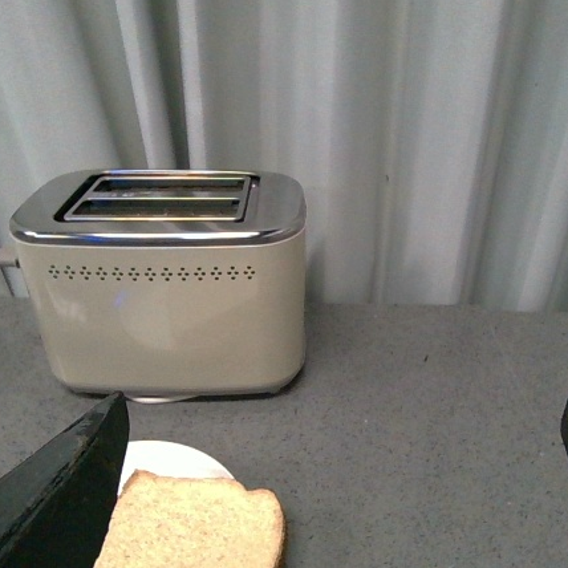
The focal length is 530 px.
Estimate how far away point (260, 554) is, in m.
0.337
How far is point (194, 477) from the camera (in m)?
0.416
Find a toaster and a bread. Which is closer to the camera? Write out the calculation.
Toaster: pixel (165, 275), depth ≈ 42.5 cm
Bread: pixel (186, 539), depth ≈ 35.5 cm
Compare the depths: 35.5 < 42.5
Closer: bread
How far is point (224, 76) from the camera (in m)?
0.570
